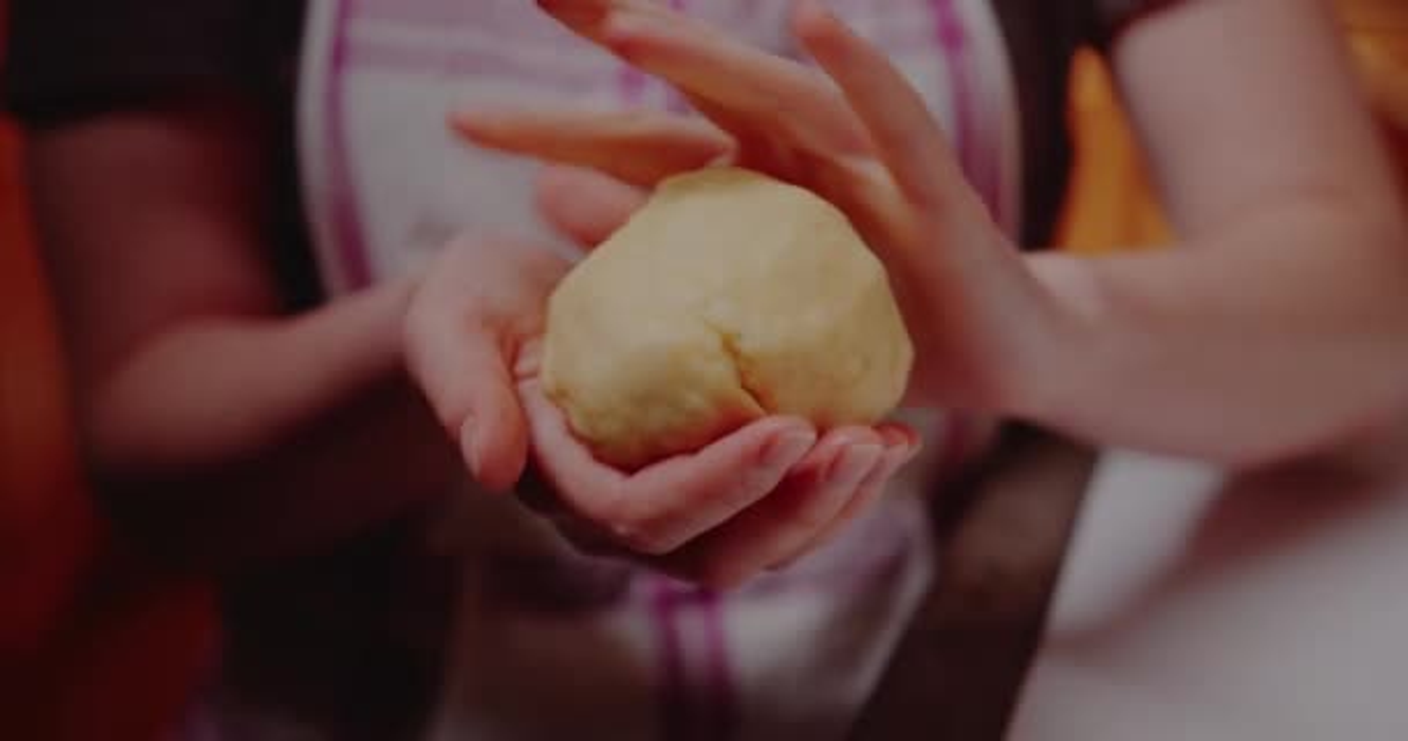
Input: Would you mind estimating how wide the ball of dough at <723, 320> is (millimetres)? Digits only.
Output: 98
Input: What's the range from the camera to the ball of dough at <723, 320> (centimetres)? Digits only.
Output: 60.5
